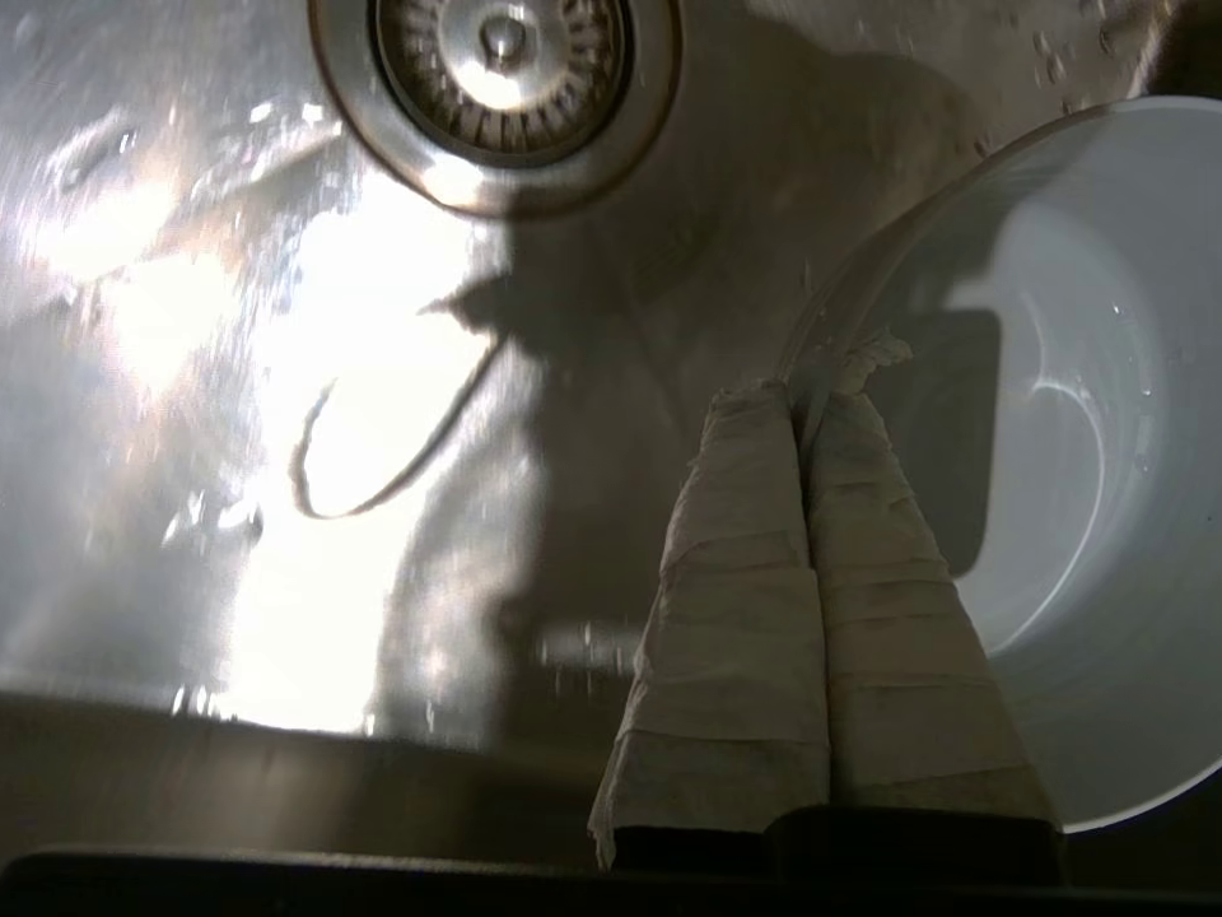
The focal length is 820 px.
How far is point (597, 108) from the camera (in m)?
0.287
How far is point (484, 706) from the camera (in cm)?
32.8
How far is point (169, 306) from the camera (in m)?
0.274
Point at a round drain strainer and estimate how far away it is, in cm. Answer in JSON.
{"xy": [502, 68], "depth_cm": 27.7}
